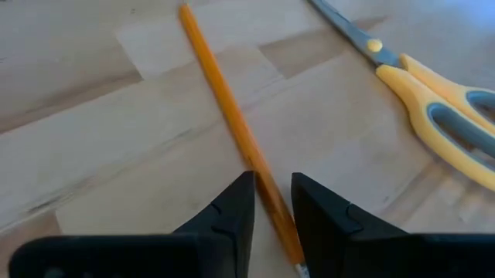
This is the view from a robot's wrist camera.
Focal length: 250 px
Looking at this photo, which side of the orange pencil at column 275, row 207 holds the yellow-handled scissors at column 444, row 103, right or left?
right
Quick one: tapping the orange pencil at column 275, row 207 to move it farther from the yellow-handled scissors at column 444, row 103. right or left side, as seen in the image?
right
